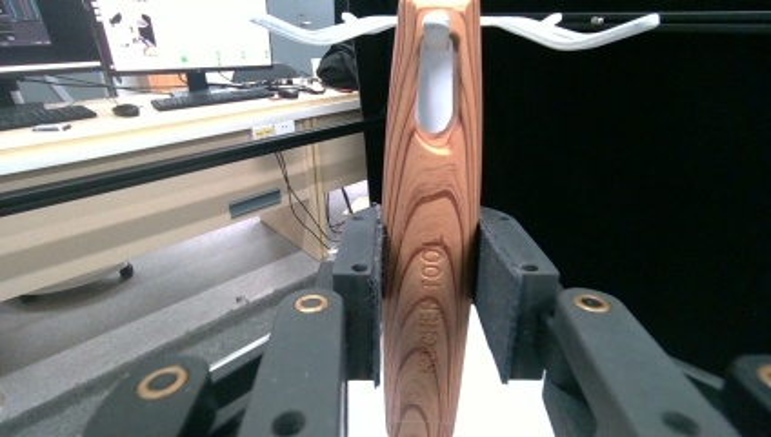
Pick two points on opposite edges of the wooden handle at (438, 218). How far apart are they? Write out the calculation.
Physical size ≈ 2.3 cm
Edge pixels: (384, 218), (477, 218)
Apparent size = 477 − 384 = 93 px
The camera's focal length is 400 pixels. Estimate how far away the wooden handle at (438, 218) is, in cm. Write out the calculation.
Depth = focal length × physical size ÷ apparent size = 400 × 2.3 ÷ 93 = 9.9 cm
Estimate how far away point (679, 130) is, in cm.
87.9
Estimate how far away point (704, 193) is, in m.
0.882
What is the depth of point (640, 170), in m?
0.958
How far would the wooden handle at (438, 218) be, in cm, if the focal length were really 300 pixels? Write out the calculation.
Depth = focal length × physical size ÷ apparent size = 300 × 2.3 ÷ 93 = 7.4 cm
